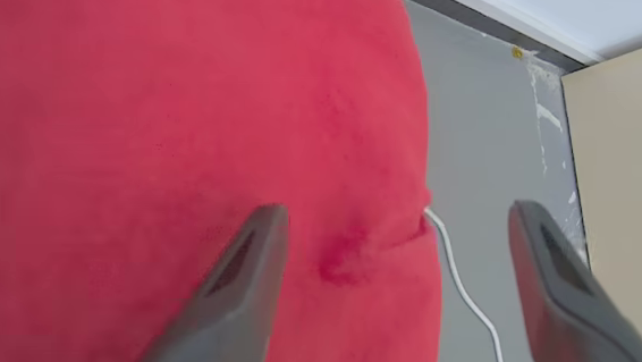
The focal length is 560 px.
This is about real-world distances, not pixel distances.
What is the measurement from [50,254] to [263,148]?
0.175 feet

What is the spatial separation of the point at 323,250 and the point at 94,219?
0.06 metres

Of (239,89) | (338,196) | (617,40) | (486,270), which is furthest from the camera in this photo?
(617,40)

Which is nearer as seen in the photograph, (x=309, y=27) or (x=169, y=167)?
(x=169, y=167)

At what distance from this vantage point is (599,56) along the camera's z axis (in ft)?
3.04

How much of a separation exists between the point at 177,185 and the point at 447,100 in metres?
0.72

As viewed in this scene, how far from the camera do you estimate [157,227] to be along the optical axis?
99mm

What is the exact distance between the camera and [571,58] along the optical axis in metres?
0.93

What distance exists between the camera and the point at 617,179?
88.5 cm

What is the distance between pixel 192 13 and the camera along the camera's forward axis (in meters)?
0.11

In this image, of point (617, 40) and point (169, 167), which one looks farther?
point (617, 40)

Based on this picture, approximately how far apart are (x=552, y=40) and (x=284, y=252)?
89.2cm

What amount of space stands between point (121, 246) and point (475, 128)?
0.77m

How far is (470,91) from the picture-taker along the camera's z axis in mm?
818

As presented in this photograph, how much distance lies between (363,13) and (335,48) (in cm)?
1.5

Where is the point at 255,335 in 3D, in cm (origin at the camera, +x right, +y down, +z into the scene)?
(-1.0, 2.4, 9.0)

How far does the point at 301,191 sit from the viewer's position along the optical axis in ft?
0.44

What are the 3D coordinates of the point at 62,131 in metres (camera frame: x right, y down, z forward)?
(-0.036, -0.007, 0.086)

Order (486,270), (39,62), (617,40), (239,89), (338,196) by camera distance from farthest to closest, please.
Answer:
1. (617,40)
2. (486,270)
3. (338,196)
4. (239,89)
5. (39,62)

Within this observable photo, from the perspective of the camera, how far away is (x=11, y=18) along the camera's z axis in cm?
8.1

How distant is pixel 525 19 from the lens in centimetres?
81.1

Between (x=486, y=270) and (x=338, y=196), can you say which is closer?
(x=338, y=196)

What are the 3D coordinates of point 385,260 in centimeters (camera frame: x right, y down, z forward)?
(1.8, 2.1, 14.9)
